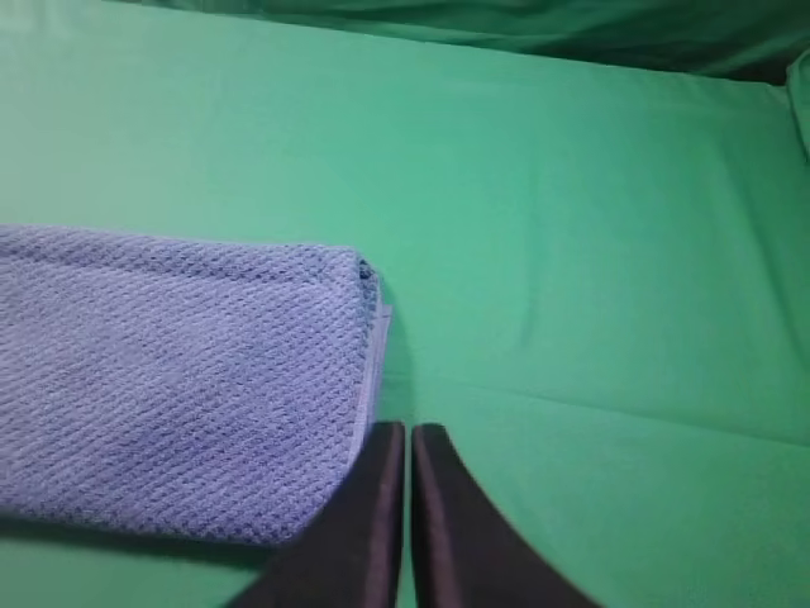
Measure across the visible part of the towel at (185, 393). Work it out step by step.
Physical size ≈ 21.1 cm
Edge pixels: (176, 535), (196, 242)
Size in the image = √((196 − 176)² + (535 − 242)²) = 294 px
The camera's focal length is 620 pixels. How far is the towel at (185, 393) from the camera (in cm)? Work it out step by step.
Distance from the camera = focal length × physical size ÷ size in the image = 620 × 21.1 ÷ 294 = 44.5 cm
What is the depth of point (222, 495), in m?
0.392
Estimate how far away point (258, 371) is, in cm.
43.0
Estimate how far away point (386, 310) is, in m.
0.478
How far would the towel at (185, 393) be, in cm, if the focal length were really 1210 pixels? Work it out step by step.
Distance from the camera = focal length × physical size ÷ size in the image = 1210 × 21.1 ÷ 294 = 86.8 cm
